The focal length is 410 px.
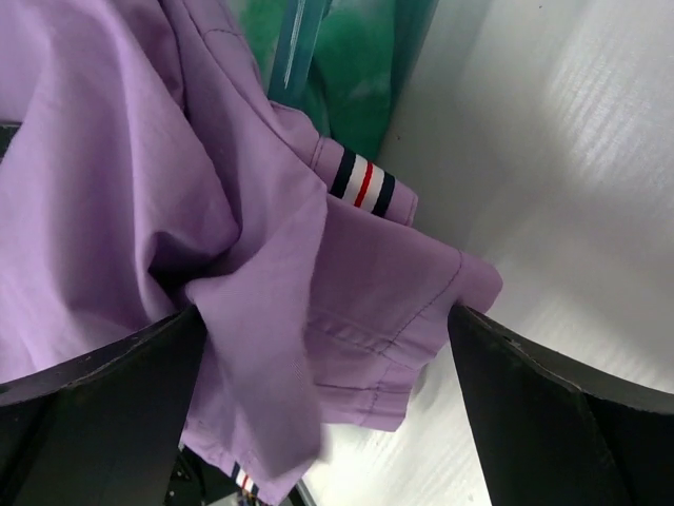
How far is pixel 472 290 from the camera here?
138mm

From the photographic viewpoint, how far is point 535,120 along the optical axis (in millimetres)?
154

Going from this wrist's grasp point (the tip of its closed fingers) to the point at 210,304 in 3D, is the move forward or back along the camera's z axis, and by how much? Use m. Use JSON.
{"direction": "back", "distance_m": 0.030}

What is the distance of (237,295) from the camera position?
0.118m

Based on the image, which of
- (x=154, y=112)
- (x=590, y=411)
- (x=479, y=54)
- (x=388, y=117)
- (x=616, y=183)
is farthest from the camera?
(x=388, y=117)

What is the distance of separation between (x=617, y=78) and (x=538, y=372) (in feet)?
0.343

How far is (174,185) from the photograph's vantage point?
0.118 metres

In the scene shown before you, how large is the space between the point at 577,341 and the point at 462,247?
60 millimetres

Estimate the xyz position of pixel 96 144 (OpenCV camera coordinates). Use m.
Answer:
(-0.072, -0.034, 0.123)

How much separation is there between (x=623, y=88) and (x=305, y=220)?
0.362 ft

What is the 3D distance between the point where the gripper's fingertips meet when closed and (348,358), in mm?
19

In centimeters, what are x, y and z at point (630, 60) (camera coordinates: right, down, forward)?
(9.2, -6.1, 12.8)

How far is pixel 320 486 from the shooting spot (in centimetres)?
33.5

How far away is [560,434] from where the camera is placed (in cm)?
7.8

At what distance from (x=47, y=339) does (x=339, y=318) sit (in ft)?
0.306

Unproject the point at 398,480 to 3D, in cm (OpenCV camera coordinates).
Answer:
(3.8, 13.7, 25.0)

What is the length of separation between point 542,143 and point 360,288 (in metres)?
0.088

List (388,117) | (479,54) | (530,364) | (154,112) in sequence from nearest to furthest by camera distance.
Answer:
(530,364), (154,112), (479,54), (388,117)

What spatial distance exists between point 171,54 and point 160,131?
3.1 cm

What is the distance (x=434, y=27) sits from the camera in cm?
18.5

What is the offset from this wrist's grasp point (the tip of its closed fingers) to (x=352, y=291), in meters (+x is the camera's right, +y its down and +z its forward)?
(0.009, -0.008, -0.009)

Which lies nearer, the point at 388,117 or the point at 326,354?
the point at 326,354

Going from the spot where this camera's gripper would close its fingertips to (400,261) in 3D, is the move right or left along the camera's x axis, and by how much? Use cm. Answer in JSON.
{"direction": "right", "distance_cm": 2.5}

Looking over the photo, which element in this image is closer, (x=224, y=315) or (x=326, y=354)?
(x=224, y=315)

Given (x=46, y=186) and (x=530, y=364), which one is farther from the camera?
(x=46, y=186)

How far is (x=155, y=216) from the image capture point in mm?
117

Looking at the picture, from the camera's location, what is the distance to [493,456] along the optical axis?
0.110 m
